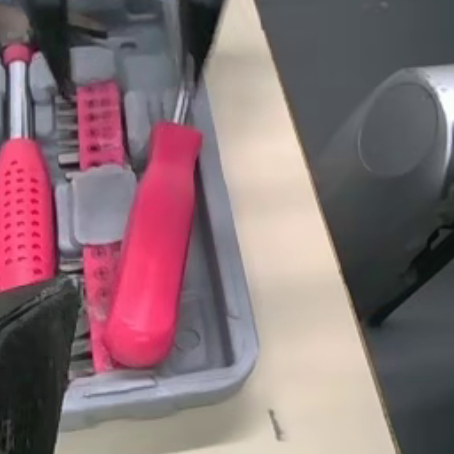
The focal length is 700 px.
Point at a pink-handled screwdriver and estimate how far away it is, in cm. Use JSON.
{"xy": [156, 245], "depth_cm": 21.7}
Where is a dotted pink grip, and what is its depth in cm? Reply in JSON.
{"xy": [96, 100], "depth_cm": 26.7}
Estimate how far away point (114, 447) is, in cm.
20.7
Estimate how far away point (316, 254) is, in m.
0.26
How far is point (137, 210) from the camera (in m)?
0.23
